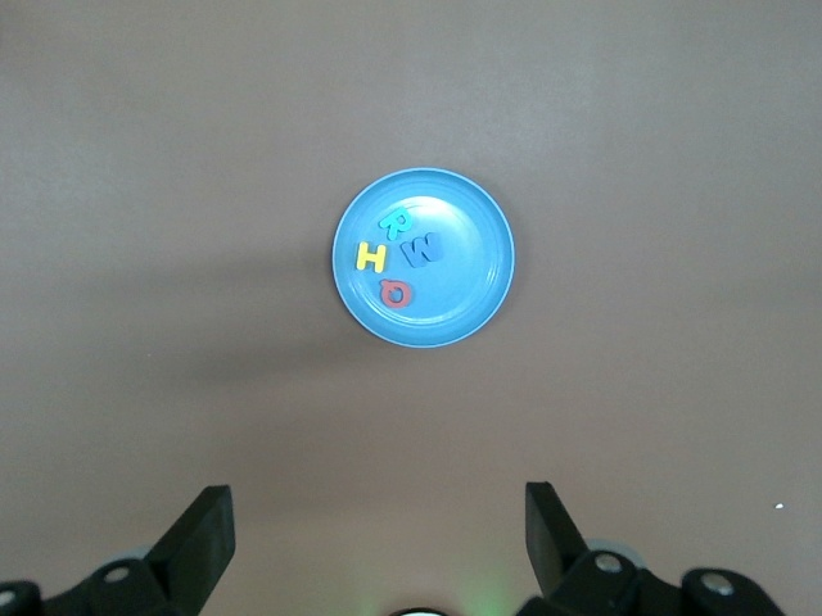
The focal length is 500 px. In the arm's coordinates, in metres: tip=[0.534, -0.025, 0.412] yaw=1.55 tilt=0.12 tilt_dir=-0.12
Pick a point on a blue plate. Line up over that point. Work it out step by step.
Blue plate: pixel (424, 240)
Spot straight below the gripper: (404, 277)
Gap right in the image: about 0.022 m
Gap up in the image: about 0.041 m
Image right, in the arm's axes = (cos(yaw), sin(yaw)) = (cos(1.55), sin(1.55)) = (0.021, 1.000)
Image up, in the arm's axes = (-sin(yaw), cos(yaw)) = (-1.000, 0.021)
Move = gap right * image right + gap up * image up = 0.022 * (0.021, 1.000) + 0.041 * (-1.000, 0.021) = (-0.041, 0.023) m
New position = tip + move = (0.534, -0.025) + (-0.041, 0.023) = (0.493, -0.002) m
Length of the move = sqrt((-0.041)^2 + 0.023^2) = 0.047 m
Already lined up (within 0.02 m)? 0.047 >= 0.02, so no
